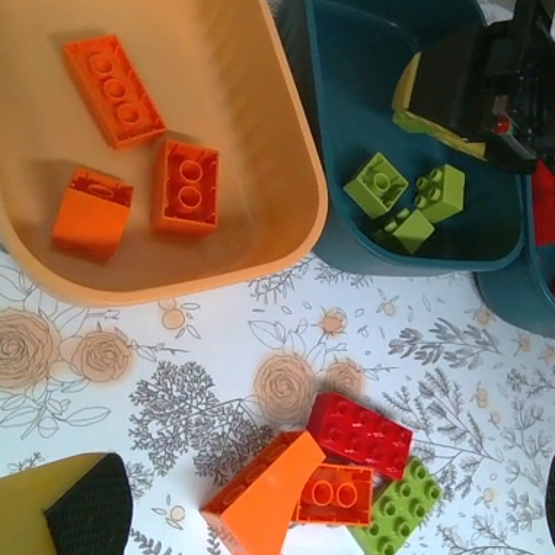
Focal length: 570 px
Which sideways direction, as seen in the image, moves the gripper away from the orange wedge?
right
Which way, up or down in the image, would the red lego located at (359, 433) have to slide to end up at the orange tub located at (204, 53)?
up
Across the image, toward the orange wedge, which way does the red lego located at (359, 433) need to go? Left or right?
left
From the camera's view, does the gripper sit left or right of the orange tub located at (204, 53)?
right
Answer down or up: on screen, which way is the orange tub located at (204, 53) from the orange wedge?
up
